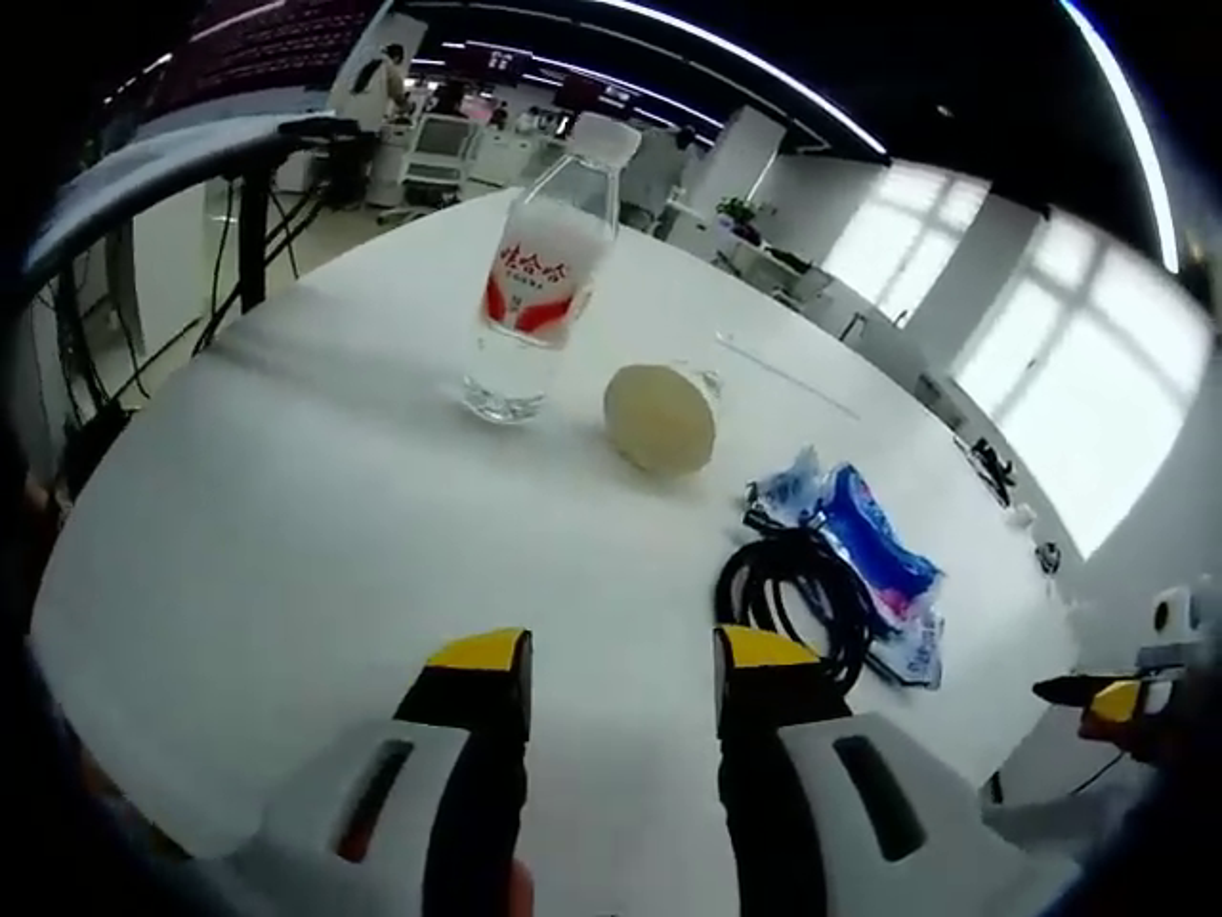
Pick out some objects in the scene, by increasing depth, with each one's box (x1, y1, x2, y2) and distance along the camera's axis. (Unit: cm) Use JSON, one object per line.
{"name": "clear plastic water bottle", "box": [464, 113, 640, 424], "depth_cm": 16.2}
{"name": "coiled black cable", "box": [714, 527, 876, 693], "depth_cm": 20.7}
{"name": "beige paper cup", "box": [603, 363, 720, 476], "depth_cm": 23.8}
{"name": "green potted plant", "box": [716, 197, 760, 245], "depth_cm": 327.1}

